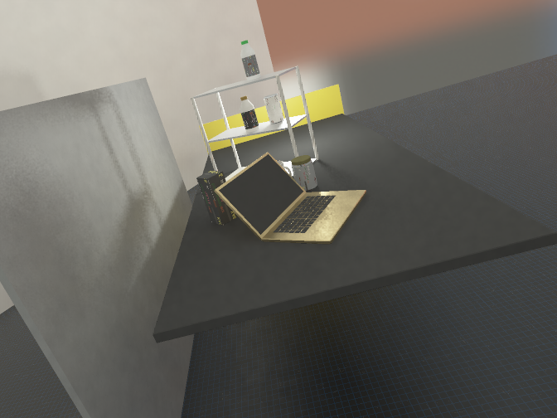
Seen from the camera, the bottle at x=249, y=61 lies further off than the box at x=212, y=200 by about 0.28 metres.
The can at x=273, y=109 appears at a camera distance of 1.73 metres.
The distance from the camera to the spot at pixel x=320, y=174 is 1.64 metres.
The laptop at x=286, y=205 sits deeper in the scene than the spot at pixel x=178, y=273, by 0.20 metres.
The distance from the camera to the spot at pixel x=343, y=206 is 1.26 metres.
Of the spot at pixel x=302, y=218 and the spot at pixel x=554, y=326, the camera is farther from the spot at pixel x=554, y=326.
